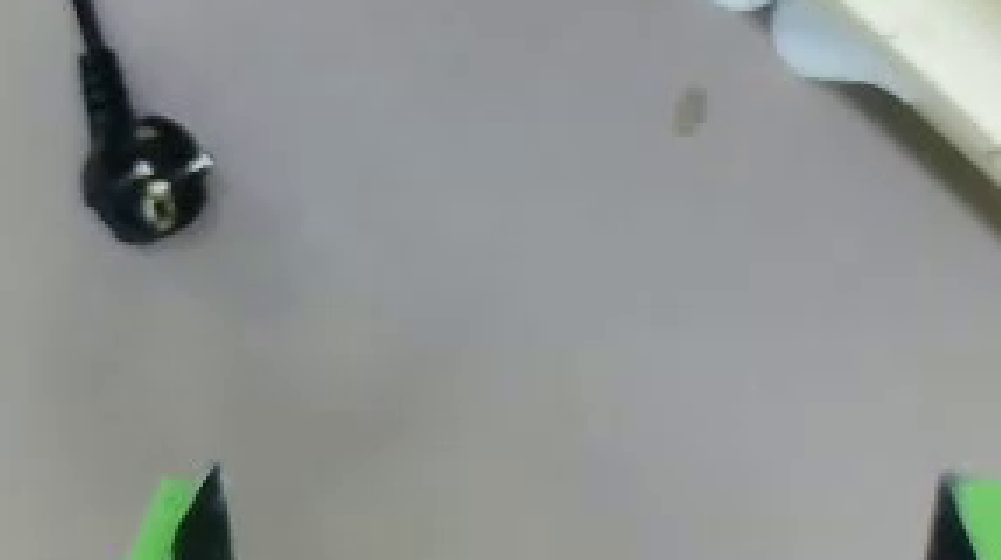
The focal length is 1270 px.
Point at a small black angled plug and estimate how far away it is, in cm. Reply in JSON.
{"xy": [148, 166], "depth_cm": 36.0}
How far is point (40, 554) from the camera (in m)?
0.38
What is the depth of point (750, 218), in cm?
42.3
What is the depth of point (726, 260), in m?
0.42
